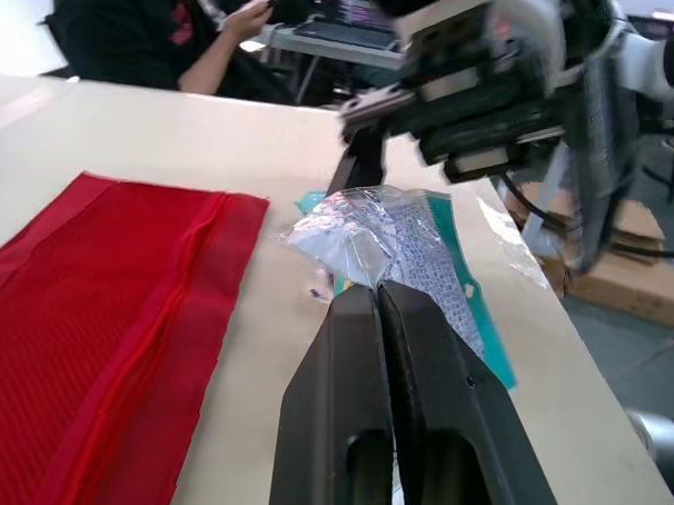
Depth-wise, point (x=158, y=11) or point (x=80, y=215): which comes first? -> point (x=80, y=215)
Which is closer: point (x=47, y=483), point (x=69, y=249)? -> point (x=47, y=483)
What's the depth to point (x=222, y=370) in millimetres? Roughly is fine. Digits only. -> 244
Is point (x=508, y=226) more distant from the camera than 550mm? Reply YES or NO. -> NO.
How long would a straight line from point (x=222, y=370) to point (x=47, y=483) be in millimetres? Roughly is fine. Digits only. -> 93
